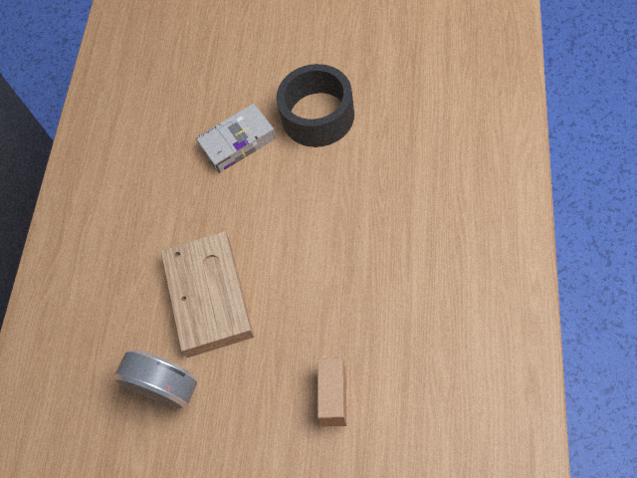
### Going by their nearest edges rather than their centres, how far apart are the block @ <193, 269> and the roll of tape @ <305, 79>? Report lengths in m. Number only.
0.160

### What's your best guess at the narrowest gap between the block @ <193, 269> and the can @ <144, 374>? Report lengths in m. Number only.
0.023

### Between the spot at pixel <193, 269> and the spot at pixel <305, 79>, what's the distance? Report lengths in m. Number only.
0.294

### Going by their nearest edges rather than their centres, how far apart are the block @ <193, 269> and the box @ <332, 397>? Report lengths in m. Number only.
0.089

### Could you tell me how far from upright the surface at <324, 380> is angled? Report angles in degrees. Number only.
90

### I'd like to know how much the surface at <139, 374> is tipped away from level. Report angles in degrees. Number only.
2

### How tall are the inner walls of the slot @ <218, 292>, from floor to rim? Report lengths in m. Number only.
0.005

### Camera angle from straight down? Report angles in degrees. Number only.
27

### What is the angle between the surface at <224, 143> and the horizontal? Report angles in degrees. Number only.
0

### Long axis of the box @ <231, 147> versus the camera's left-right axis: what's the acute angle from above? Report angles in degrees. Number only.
33

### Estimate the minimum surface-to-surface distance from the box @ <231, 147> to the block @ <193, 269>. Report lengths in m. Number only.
0.099

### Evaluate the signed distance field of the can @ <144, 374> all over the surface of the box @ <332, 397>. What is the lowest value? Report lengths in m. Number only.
0.133

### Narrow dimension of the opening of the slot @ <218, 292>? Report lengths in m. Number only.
0.021

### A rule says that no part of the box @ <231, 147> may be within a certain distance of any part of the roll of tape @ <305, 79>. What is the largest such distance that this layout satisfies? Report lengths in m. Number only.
0.015

